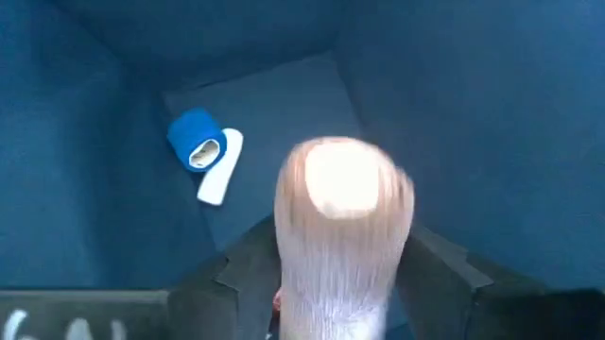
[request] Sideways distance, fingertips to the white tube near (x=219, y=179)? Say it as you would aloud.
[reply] four inches to the left
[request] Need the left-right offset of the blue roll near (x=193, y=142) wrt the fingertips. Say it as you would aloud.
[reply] four inches to the left
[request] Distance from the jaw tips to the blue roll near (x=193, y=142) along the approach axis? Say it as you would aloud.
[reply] seven inches
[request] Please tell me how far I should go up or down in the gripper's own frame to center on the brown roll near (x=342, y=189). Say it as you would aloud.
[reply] one inch up
